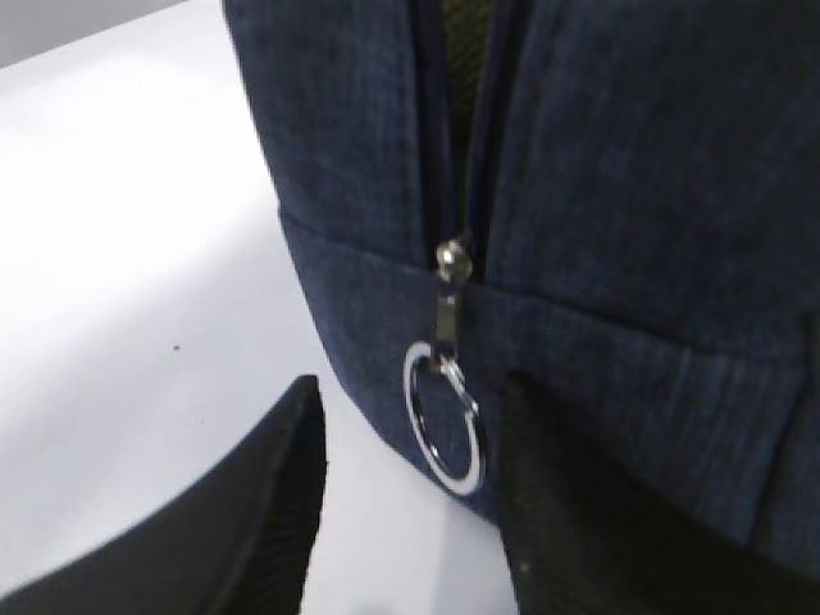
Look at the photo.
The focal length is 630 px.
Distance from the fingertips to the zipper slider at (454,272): 1.3 in.
